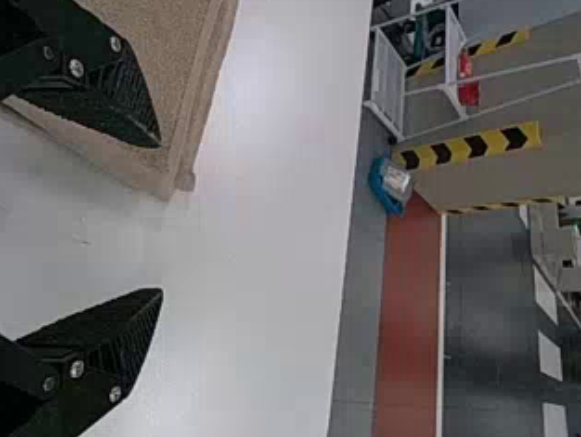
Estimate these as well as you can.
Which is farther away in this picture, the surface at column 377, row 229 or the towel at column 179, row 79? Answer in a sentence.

Depth comparison of the surface at column 377, row 229 and the towel at column 179, row 79: the farther is the surface at column 377, row 229.

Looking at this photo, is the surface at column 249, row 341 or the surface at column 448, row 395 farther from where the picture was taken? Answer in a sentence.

Between the surface at column 249, row 341 and the surface at column 448, row 395, the object deeper in the scene is the surface at column 448, row 395.

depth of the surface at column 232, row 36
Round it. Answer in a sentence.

In camera coordinates, the surface at column 232, row 36 has a depth of 1 ft.

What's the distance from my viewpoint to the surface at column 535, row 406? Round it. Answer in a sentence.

From the viewpoint of this photo, the surface at column 535, row 406 is 16 ft away.

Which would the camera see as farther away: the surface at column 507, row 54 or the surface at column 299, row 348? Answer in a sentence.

Between the surface at column 299, row 348 and the surface at column 507, row 54, the one that lies farther from the camera is the surface at column 507, row 54.

